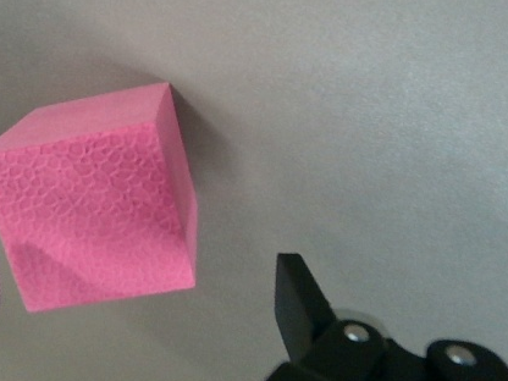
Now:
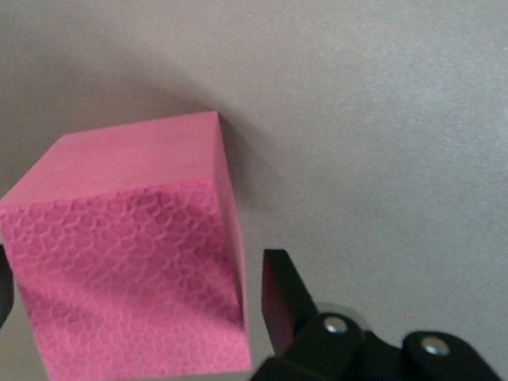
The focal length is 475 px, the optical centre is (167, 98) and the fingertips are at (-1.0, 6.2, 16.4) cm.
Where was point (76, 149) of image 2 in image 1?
[46, 115]
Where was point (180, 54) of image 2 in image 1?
[134, 33]
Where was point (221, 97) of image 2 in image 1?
[172, 70]
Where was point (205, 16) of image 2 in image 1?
[155, 0]
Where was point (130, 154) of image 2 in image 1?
[90, 114]
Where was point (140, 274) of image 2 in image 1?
[98, 207]
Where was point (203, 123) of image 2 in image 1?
[154, 90]
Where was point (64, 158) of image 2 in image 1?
[35, 121]
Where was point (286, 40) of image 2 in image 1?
[224, 19]
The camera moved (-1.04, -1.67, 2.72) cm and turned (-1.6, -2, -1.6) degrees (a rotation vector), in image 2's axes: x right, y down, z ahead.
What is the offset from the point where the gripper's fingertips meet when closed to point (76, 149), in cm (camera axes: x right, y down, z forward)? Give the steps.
Same point in image 1: (46, 115)
Lens distortion: small
With the camera's turn undone = (46, 115) rotated by (1.6, 2, 1.6) degrees = (63, 99)
Disparity in y = 99 - 149 = -50 px
Pixels from centre = 99 - 98 = 1 px
Depth = (focal length · move down - pixels from centre · move ahead) / disparity = (475 · (-1.67) - 1 · 2.72) / (-50) = (-793.25 - 2.72) / (-50) = -795.97 / (-50) = 15.9 cm
Right of the camera = (x - centre x) · depth / focal length = (76 - 167) · 15.9 / 475 = -3.0 cm
Down from the camera = (y - centre y) · depth / focal length = (149 - 98) · 15.9 / 475 = 1.7 cm
Offset = (right, down, depth) - fingertips = (-3.0, 1.7, 15.9) - (-1.0, 6.2, 16.4) = (-2.0, -4.5, -0.5) cm
If I closed now, would that point be between the fingertips? no
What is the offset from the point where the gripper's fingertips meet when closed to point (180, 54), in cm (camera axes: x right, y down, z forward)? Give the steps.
Same point in image 1: (134, 33)
Lens distortion: small
With the camera's turn undone = (134, 33) rotated by (1.6, 2, 1.6) degrees = (153, 19)
Disparity in y = 19 - 54 = -35 px
Pixels from centre = 19 - 98 = -79 px
Depth = (focal length · move down - pixels from centre · move ahead) / disparity = (475 · (-1.67) - (-79) · 2.72) / (-35) = (-793.25 - (-214.88)) / (-35) = -578.37 / (-35) = 16.5 cm
Right of the camera = (x - centre x) · depth / focal length = (180 - 167) · 16.5 / 475 = 0.5 cm
Down from the camera = (y - centre y) · depth / focal length = (54 - 98) · 16.5 / 475 = -1.5 cm
Offset = (right, down, depth) - fingertips = (0.5, -1.5, 16.5) - (-1.0, 6.2, 16.4) = (1.5, -7.7, 0.1) cm
If I closed now, would that point be between the fingertips? no
